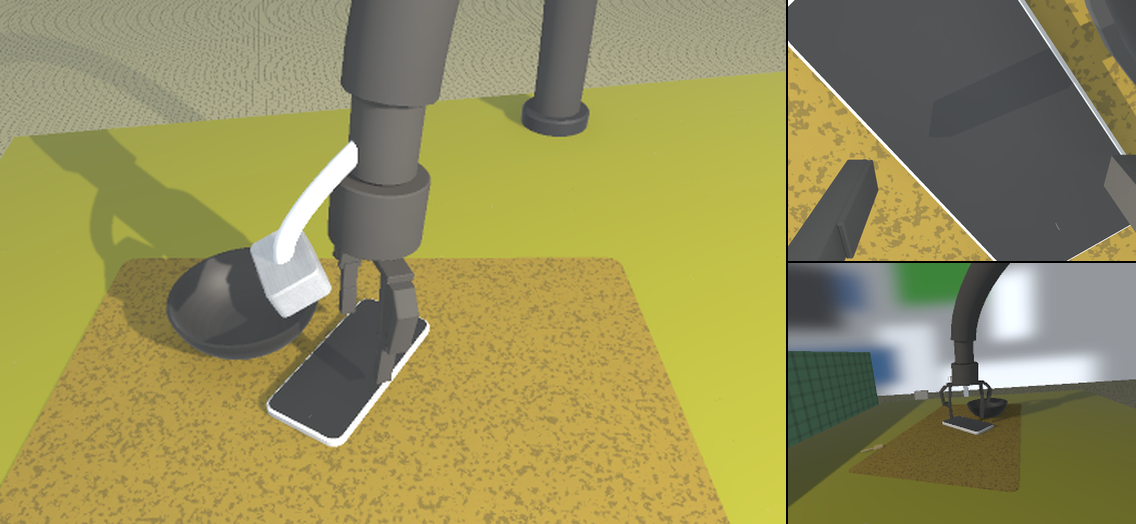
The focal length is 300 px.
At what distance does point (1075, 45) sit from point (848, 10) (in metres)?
0.08

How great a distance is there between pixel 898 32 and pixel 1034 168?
7.1 cm

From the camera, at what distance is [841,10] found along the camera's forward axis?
0.319 feet

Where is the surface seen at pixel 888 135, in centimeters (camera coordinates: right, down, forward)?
(-2.8, 0.2, 11.2)

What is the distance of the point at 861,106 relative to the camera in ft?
0.35

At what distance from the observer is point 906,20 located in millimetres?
98

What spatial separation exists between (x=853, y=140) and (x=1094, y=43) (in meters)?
0.10

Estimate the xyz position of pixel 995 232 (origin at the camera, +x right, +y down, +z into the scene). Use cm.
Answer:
(1.4, 4.4, 12.6)

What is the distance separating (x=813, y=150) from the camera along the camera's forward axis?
0.12m

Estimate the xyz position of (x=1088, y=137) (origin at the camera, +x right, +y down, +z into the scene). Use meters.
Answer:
(0.048, 0.003, 0.111)

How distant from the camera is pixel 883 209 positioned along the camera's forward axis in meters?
0.13

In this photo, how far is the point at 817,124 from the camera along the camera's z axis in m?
0.12

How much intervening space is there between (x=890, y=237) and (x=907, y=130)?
0.06 meters

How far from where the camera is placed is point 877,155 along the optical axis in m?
0.12

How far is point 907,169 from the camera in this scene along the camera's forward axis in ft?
0.39

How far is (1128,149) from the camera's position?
4.77 inches

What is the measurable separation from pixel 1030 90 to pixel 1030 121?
12 millimetres
